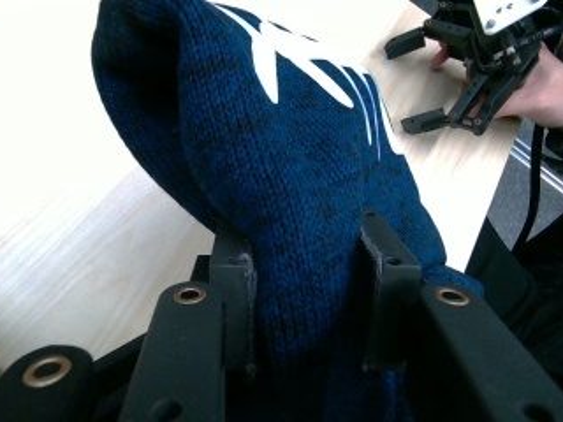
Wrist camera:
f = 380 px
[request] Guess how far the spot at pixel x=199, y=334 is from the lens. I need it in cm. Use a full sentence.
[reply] The camera sees the spot at pixel x=199, y=334 at a depth of 6.0 centimeters.
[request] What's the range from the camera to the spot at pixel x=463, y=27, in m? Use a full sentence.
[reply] The spot at pixel x=463, y=27 has a depth from the camera of 0.379 meters.
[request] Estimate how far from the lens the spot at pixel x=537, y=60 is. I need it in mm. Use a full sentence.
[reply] Relative to the camera, the spot at pixel x=537, y=60 sits at a depth of 344 millimeters.
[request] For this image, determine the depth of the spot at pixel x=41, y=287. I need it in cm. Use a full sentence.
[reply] Seen from the camera, the spot at pixel x=41, y=287 lies at a depth of 25.5 centimeters.
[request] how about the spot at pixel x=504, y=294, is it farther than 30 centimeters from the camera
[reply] Yes.
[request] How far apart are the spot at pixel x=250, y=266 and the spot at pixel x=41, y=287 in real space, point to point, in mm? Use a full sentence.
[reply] The vector from the spot at pixel x=250, y=266 to the spot at pixel x=41, y=287 has a length of 241 millimeters.
